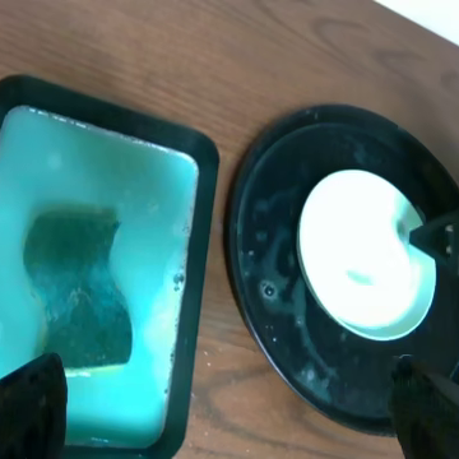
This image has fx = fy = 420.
What forward advance puts the fingertips level with the sponge? -> That'd be 0.201 metres.
The sponge, relative to the gripper: left side or right side? -> left
